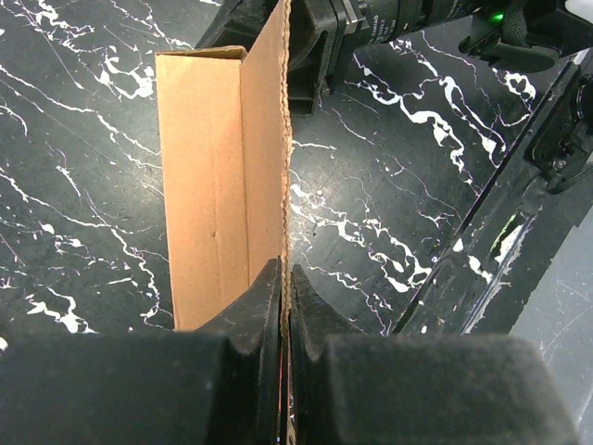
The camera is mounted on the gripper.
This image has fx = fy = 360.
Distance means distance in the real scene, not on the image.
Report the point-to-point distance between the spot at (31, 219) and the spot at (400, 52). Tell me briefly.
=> About 35.3 cm apart.
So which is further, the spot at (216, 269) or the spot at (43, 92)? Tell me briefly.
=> The spot at (43, 92).
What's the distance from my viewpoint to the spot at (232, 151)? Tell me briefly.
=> Its depth is about 20.8 cm.
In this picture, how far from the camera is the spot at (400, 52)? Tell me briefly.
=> It's roughly 34.8 cm from the lens.
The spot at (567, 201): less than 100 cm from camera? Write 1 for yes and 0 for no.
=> 1
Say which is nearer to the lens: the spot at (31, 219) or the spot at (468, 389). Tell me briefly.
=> The closer one is the spot at (468, 389).
